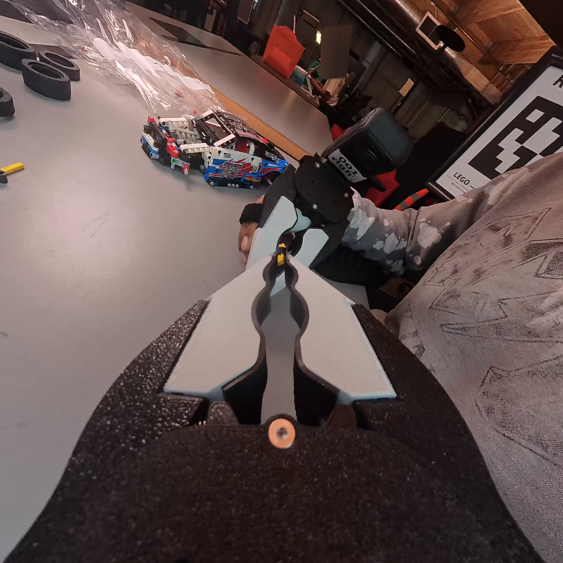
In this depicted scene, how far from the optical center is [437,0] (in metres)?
4.47

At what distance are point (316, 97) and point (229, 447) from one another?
11.489 feet

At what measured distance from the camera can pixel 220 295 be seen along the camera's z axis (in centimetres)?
10.0

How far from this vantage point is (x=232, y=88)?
0.69m

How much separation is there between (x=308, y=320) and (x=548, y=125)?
737mm

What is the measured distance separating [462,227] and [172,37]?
935 mm

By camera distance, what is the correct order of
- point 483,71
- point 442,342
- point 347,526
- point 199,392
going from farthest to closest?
point 483,71, point 442,342, point 199,392, point 347,526

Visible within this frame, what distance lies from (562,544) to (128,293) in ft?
1.03

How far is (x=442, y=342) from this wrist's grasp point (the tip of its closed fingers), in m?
0.18

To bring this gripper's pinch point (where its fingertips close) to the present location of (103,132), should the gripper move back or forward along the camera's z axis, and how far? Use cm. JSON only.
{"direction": "forward", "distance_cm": 15.4}

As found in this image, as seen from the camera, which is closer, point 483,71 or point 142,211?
point 142,211

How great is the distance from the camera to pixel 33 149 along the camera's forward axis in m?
0.23

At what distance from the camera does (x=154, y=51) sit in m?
0.50

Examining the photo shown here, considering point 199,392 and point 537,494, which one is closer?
point 199,392

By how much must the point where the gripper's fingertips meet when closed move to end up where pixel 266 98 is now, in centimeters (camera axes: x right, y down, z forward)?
(-5.2, -64.4, 69.9)

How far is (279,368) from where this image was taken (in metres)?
0.22

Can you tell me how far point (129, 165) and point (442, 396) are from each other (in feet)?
1.21

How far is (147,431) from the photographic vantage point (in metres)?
0.06

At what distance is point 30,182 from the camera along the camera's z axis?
8.22 inches

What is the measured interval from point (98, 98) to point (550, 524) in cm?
62.9

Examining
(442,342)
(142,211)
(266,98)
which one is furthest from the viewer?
(266,98)

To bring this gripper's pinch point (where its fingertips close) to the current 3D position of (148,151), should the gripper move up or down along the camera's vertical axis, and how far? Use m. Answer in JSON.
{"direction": "up", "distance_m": 0.160}

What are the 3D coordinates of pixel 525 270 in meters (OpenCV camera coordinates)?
(0.214, -0.010, 0.207)

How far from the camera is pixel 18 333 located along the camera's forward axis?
0.14 metres

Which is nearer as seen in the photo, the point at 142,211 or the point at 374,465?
the point at 374,465

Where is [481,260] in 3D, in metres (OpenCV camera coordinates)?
(0.212, -0.022, 0.250)

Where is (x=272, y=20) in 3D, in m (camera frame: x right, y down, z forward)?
(-0.178, -5.051, 4.564)
